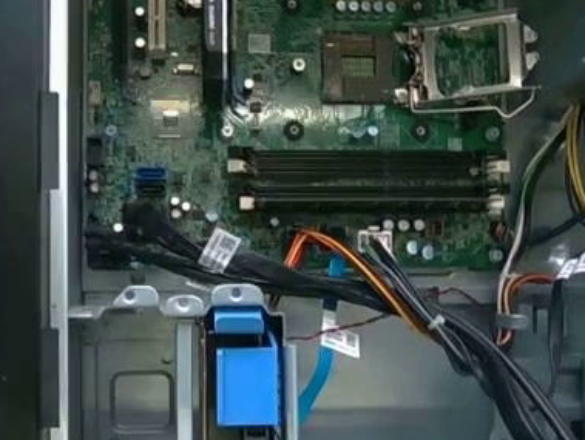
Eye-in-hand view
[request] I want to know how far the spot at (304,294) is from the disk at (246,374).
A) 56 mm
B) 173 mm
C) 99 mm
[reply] C) 99 mm
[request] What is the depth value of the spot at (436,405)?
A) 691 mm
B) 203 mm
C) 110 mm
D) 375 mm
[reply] D) 375 mm
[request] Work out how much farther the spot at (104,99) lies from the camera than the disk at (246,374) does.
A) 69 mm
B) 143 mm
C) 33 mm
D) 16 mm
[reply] B) 143 mm
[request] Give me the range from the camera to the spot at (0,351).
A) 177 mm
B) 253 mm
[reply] A) 177 mm
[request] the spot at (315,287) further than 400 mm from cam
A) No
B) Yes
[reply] A) No
